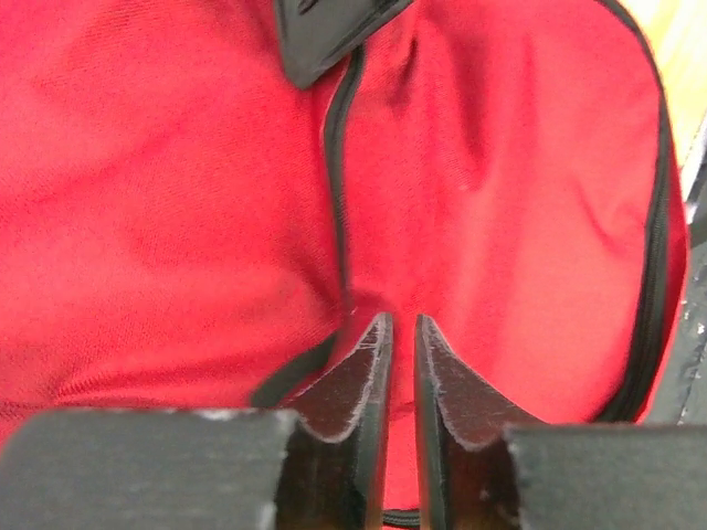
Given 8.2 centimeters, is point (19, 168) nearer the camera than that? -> No.
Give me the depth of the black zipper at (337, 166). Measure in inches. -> Measured from the camera, the black zipper at (337, 166) is 8.0 inches away.
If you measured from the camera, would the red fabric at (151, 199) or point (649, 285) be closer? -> Weighing the red fabric at (151, 199) against point (649, 285) for camera distance, the nearer is the red fabric at (151, 199).
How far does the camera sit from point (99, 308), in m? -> The z-distance from the camera to point (99, 308) is 0.172 meters.
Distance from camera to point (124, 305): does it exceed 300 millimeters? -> No.
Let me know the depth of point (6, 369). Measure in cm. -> Point (6, 369) appears at a camera distance of 17.1 centimeters.
